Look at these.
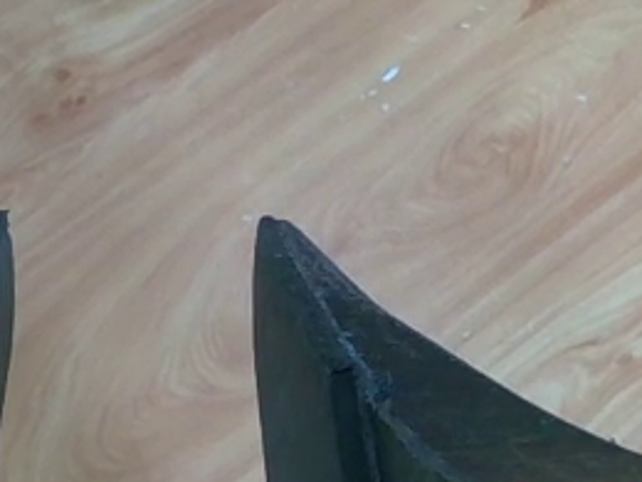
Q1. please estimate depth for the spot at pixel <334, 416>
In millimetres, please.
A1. I'd estimate 91 millimetres.

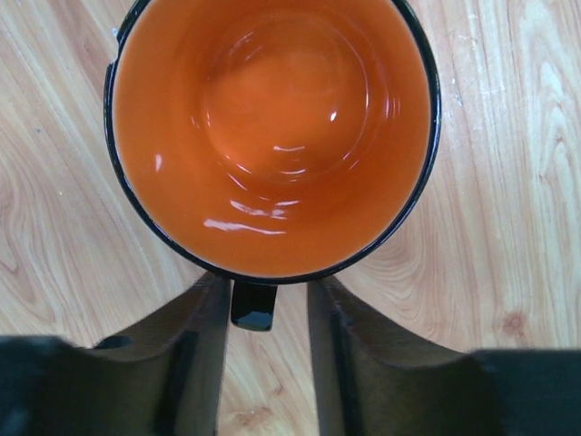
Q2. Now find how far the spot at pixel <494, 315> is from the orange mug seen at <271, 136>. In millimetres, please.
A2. Somewhere around 157 millimetres.

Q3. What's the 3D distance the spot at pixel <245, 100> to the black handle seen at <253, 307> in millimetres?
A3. 81 millimetres or so.

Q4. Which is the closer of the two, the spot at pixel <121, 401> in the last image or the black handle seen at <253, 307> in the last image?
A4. That's the spot at pixel <121, 401> in the last image.

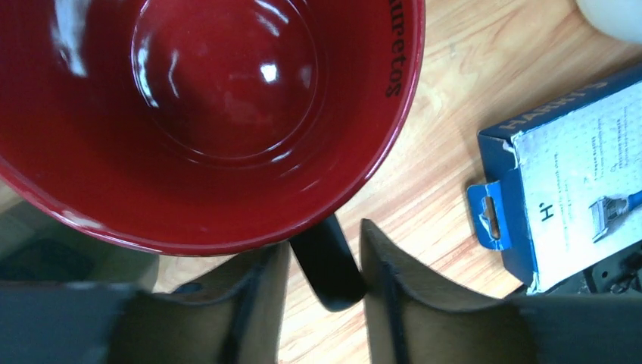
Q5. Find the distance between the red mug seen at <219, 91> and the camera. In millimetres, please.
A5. Depth: 150 millimetres.

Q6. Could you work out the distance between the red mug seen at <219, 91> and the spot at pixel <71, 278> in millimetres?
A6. The distance is about 100 millimetres.

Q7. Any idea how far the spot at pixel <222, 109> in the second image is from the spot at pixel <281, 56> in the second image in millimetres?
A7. roughly 31 millimetres

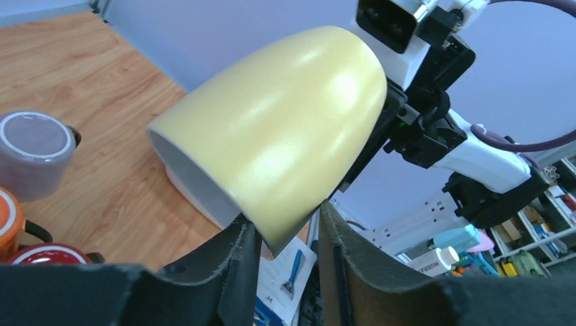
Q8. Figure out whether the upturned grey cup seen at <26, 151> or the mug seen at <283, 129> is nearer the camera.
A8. The mug is nearer.

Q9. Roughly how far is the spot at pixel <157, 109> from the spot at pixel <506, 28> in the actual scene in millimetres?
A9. About 703 millimetres apart.

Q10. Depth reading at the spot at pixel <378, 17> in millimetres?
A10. It's roughly 202 millimetres from the lens.

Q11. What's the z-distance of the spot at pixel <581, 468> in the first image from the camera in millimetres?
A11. Roughly 76 millimetres from the viewpoint.

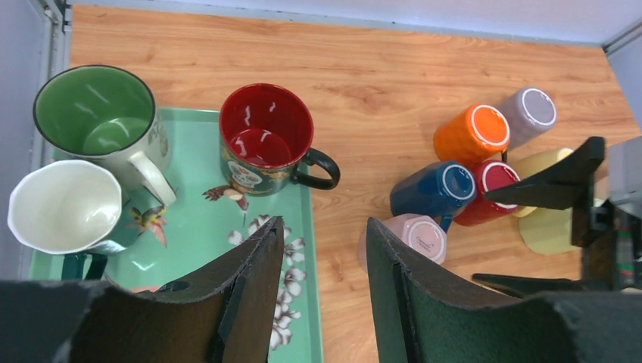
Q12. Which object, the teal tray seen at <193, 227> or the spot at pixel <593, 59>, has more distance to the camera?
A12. the spot at pixel <593, 59>

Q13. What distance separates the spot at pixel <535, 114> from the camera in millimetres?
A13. Somewhere near 534 millimetres.

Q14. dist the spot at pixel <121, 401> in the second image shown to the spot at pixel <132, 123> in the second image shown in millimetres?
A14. roughly 78 millimetres

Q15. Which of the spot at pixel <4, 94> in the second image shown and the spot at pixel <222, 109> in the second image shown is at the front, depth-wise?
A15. Looks like the spot at pixel <222, 109> in the second image shown.

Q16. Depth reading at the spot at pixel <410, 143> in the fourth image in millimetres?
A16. Estimated at 320 millimetres.

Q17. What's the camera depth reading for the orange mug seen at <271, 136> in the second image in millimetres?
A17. 159 millimetres from the camera.

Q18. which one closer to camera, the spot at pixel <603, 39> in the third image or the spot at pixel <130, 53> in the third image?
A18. The spot at pixel <130, 53> in the third image sits closer.

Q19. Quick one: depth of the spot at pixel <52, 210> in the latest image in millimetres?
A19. About 312 millimetres from the camera.

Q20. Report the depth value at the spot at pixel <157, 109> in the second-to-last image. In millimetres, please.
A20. Its depth is about 678 millimetres.

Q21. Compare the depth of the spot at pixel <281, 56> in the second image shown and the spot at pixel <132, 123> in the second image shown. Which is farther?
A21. The spot at pixel <281, 56> in the second image shown sits farther back.

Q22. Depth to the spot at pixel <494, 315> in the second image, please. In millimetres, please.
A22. I'd say 216 millimetres.

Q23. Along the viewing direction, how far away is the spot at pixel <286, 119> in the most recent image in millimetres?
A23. The spot at pixel <286, 119> in the most recent image sits about 416 millimetres away.

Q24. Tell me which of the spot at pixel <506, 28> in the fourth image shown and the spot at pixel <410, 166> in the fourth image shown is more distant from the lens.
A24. That would be the spot at pixel <410, 166> in the fourth image shown.

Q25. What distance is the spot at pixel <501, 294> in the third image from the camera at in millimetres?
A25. It's 257 millimetres away.

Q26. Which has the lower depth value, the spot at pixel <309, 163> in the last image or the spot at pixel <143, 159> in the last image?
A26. That would be the spot at pixel <143, 159> in the last image.

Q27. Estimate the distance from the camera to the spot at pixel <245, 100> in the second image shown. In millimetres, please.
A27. Depth: 156 millimetres.

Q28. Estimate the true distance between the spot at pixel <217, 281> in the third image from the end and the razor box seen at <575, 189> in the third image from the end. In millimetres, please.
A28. Around 225 millimetres.

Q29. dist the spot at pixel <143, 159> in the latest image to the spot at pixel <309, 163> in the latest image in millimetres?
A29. About 173 millimetres, straight-line.

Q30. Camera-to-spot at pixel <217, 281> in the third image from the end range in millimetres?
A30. About 78 millimetres.

